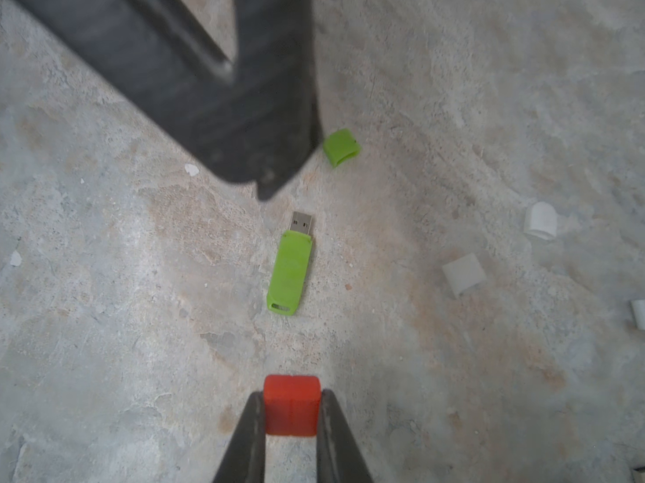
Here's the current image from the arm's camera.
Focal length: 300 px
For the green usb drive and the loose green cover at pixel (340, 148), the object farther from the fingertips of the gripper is the loose green cover.
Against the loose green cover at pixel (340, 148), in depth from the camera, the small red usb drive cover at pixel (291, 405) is closer.
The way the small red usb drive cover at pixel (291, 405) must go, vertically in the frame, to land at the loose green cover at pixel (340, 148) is up.
